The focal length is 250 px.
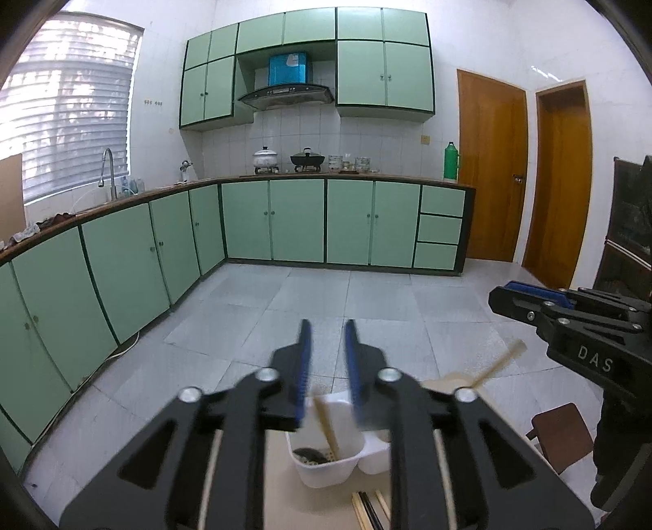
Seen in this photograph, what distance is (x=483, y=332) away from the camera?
4.179ft

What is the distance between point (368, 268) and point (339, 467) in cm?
195.5

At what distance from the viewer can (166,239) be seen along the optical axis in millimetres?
1358

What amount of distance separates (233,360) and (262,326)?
1.010 ft

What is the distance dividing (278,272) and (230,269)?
450 mm

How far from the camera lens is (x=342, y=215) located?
6.349ft

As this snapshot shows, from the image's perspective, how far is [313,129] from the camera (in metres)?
2.19

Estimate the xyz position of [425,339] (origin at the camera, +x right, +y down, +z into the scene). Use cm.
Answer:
(52.9, 39.4, 125.9)

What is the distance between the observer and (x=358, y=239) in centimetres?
199.5

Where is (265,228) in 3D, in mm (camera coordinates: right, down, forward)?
(-534, -334, 2074)

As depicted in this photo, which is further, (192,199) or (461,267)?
(461,267)

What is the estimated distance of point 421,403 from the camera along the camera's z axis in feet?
0.20

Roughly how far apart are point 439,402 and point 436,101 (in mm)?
2664

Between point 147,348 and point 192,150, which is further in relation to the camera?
point 192,150

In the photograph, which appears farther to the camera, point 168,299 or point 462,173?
point 462,173

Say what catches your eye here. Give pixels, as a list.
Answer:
- white holder [326, 461]
- worktop [281, 502]

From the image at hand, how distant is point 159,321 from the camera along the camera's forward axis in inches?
52.22

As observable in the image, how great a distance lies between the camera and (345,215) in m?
1.93
